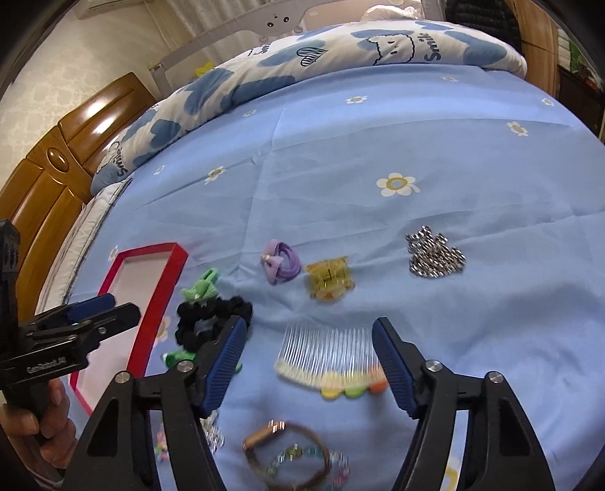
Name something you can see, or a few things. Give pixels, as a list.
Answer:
- clear hair comb [329,355]
- brown bangle [287,453]
- wooden headboard [56,174]

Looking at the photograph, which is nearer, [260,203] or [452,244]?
[452,244]

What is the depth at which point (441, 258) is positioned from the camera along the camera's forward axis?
18.3 centimetres

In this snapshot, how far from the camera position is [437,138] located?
0.27 metres

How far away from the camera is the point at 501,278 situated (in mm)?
147

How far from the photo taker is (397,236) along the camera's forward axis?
0.692ft

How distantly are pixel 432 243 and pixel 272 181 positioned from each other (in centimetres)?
22.9

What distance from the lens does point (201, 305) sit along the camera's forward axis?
212 millimetres

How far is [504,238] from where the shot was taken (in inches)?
6.54

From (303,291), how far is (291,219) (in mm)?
95

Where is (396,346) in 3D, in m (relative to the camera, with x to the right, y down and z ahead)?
(0.038, 0.037, 0.089)

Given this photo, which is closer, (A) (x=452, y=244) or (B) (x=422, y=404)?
(B) (x=422, y=404)

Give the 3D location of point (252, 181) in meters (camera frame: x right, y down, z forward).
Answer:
(-0.086, -0.120, 0.338)

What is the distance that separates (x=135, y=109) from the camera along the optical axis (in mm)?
979

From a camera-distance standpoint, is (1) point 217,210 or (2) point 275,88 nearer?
(1) point 217,210

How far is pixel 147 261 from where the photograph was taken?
1.080 feet

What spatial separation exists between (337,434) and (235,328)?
10.8 cm

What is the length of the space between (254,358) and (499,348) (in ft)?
0.66
